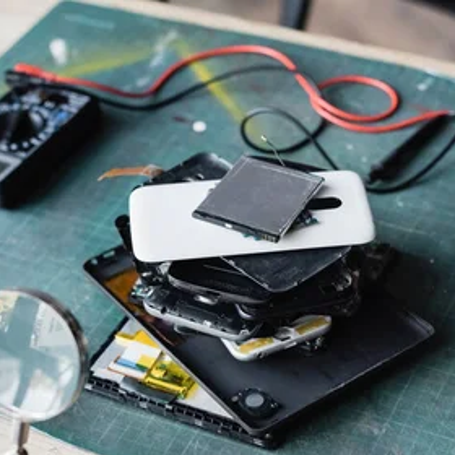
Question: How long do you think the scratched phone housing at (x=280, y=369) is?
Answer: 7.7 in

Question: Which has the larger distance to the camera, the digital multimeter or the white smartphone back cover?
Answer: the digital multimeter

Question: Let me know the length of the white smartphone back cover.
Answer: 5.3 in

Question: distance camera the magnifying glass
Answer: 33.2 in

